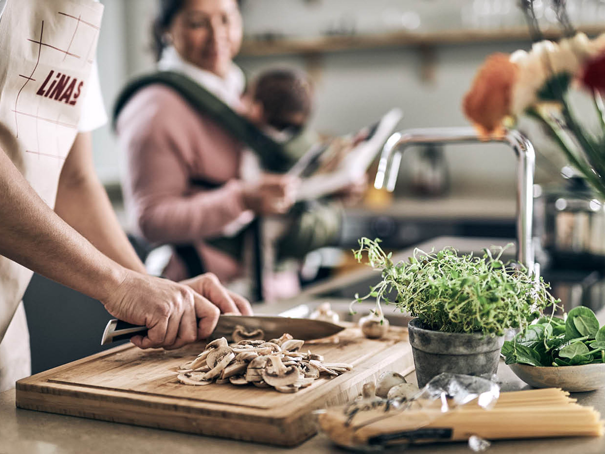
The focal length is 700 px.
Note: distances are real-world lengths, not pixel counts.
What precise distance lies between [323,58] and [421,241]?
1.49 m

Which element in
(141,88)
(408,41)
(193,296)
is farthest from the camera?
(408,41)

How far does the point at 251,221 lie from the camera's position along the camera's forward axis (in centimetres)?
251

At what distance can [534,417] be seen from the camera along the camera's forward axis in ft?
2.37

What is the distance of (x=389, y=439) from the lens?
69 centimetres

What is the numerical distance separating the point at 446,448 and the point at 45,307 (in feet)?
3.56

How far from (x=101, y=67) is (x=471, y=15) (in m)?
2.39

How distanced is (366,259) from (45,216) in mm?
2323

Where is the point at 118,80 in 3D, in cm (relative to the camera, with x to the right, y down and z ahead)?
(-124, -99, 476)

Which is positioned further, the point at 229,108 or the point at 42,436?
the point at 229,108

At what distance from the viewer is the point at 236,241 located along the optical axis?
2506mm

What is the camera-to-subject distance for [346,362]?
100 cm

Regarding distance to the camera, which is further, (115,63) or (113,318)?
(115,63)

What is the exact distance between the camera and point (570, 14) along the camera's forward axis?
3.75 metres

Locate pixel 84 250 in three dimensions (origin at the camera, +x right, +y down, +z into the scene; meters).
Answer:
(-0.29, 0.03, 0.95)

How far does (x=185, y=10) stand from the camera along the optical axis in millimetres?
2315

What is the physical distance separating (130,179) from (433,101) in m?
2.48

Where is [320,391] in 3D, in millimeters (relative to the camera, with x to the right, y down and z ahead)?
(21, 196, 833)

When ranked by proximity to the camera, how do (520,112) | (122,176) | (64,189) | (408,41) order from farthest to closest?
(408,41) > (122,176) > (64,189) > (520,112)

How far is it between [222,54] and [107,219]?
4.22 ft

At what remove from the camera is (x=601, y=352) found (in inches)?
35.5

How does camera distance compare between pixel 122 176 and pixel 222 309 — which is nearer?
pixel 222 309

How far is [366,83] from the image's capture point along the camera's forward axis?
4416 millimetres
